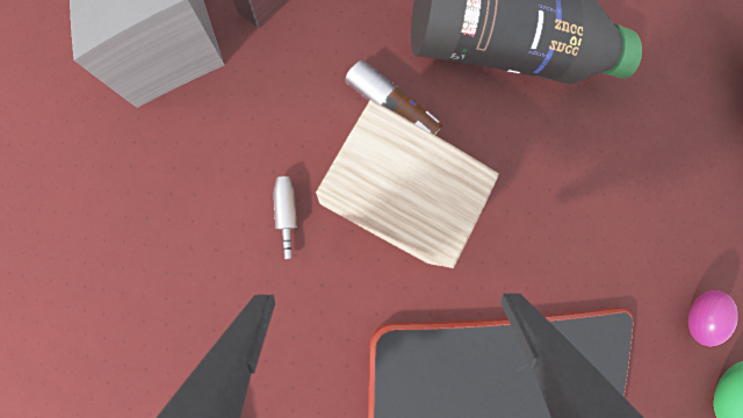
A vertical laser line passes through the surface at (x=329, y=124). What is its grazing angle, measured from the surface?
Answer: 90 deg
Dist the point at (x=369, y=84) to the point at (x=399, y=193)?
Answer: 6.3 cm
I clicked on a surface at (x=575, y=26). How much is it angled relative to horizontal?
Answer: 25 deg
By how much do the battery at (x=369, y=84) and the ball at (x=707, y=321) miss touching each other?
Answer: 20.2 cm
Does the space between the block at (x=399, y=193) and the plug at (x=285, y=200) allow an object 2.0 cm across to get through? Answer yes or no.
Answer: no
